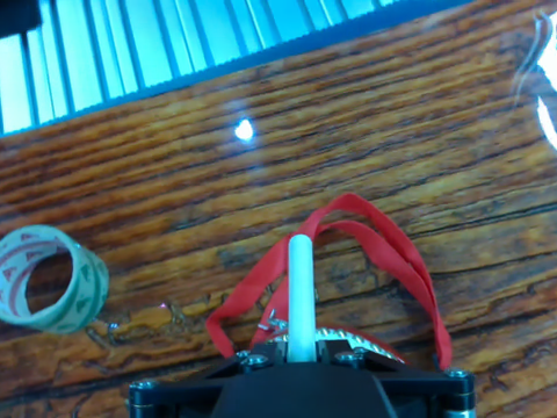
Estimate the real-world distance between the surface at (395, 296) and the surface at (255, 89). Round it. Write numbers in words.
twenty-seven centimetres

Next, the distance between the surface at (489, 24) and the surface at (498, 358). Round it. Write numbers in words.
thirty-six centimetres

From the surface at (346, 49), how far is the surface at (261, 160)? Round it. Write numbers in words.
sixteen centimetres

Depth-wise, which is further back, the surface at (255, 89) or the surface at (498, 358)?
the surface at (255, 89)

